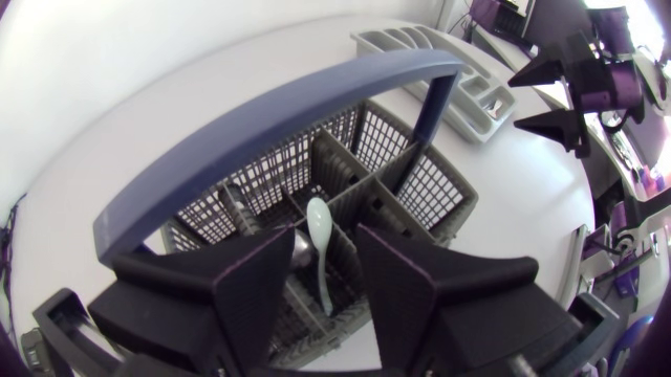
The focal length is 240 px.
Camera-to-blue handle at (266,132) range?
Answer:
65mm.
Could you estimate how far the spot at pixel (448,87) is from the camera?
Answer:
142mm.
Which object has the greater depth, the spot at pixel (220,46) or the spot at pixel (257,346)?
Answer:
The spot at pixel (220,46).
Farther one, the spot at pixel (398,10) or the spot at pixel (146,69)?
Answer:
The spot at pixel (398,10).
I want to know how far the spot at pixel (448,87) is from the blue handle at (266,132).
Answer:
136mm.
